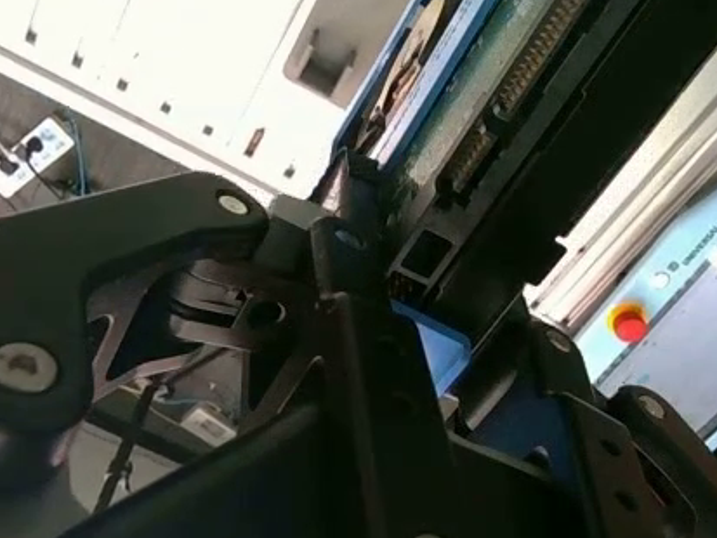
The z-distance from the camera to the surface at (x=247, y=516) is 6.9 centimeters.
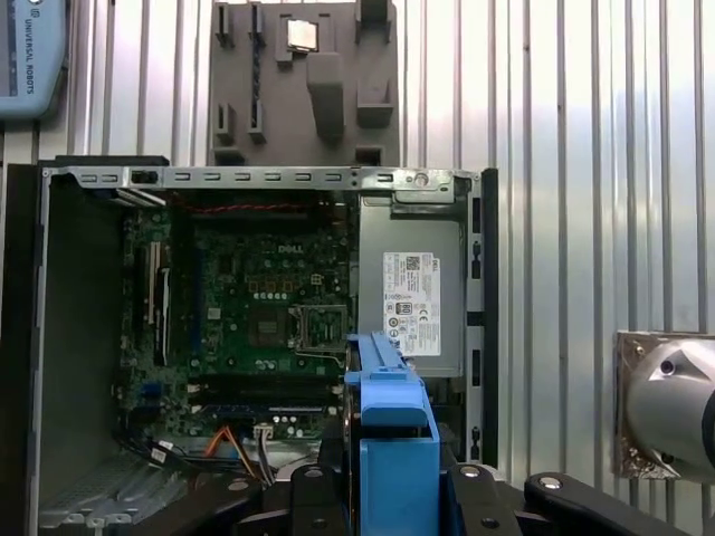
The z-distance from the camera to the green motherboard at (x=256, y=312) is 47.1 centimeters.
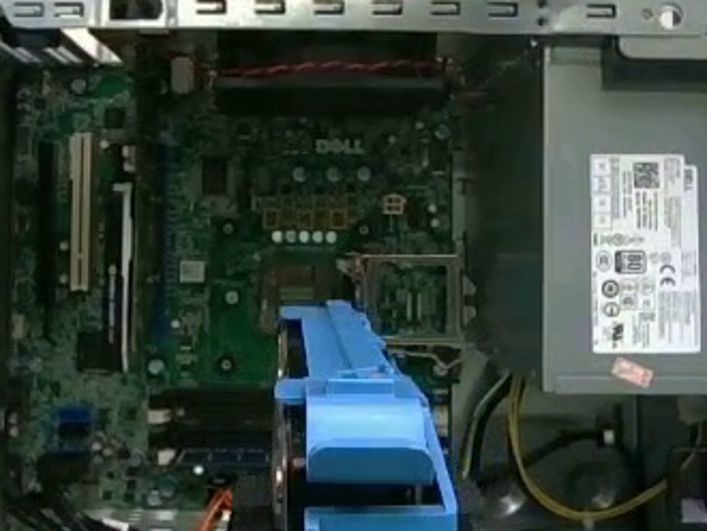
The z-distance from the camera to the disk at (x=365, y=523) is 12.3 centimeters.
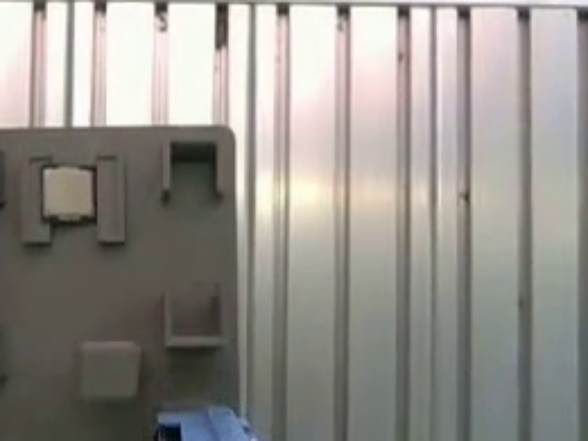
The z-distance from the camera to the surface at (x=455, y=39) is 62.1 centimeters.
